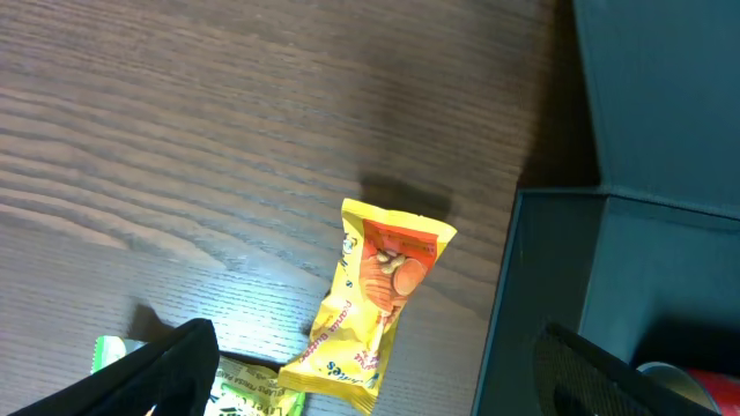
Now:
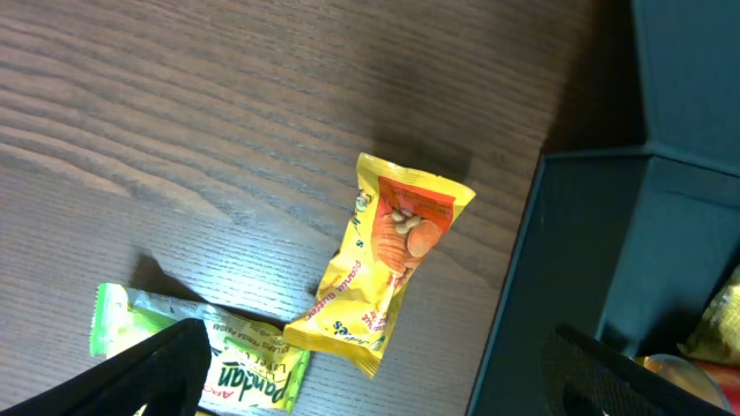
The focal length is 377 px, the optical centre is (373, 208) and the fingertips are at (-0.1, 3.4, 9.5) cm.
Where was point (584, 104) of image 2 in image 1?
[554, 139]
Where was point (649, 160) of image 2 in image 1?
[606, 199]
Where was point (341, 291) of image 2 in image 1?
[333, 331]
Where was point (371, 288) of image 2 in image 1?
[361, 328]
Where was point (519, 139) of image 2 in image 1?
[497, 174]
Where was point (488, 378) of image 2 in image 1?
[483, 409]
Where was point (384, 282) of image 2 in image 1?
[373, 321]
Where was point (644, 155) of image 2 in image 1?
[601, 194]
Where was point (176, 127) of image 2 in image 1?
[170, 181]
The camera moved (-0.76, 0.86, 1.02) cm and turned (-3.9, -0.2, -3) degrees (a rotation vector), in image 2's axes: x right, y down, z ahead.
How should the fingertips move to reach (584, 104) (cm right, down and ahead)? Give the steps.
Match in image 1: (554, 139)
Lens distortion: small
Without the rotation = (554, 139) rotated by (3.9, 0.2, 3) degrees = (562, 122)
Disparity in x = 562 − 584 = -22 px
Pixels from centre = 562 − 373 = 189 px
Depth = (focal length × move right − pixels from centre × move ahead) / disparity = (377 × (-0.76) − 189 × 1.02) / (-22) = (-286.52 − 192.78) / (-22) = -479.3 / (-22) = 21.8 cm
Right of the camera ≈ 12.4 cm
Down from the camera ≈ -6.1 cm
From the fingertips = (right, down, depth) − fingertips = (12.4, -6.1, 21.8) − (-0.1, 3.4, 9.5) = (12.5, -9.5, 12.3) cm
Is that point where the fingertips would close? no
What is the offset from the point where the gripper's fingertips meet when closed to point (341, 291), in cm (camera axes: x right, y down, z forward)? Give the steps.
Match in image 1: (333, 331)
Lens distortion: small
Without the rotation = (333, 331) rotated by (3.9, 0.2, 3) degrees = (329, 301)
Disparity in x = 329 − 341 = -12 px
Pixels from centre = 329 − 373 = -44 px
Depth = (focal length × move right − pixels from centre × move ahead) / disparity = (377 × (-0.76) − (-44) × 1.02) / (-12) = (-286.52 − (-44.88)) / (-12) = -241.64 / (-12) = 20.1 cm
Right of the camera = (x − centre x) × depth / focal length = (341 − 373) × 20.1 / 377 = -1.7 cm
Down from the camera = (y − centre y) × depth / focal length = (291 − 208) × 20.1 / 377 = 4.4 cm
From the fingertips = (right, down, depth) − fingertips = (-1.7, 4.4, 20.1) − (-0.1, 3.4, 9.5) = (-1.6, 1.0, 10.6) cm
Is that point where the fingertips would close? no
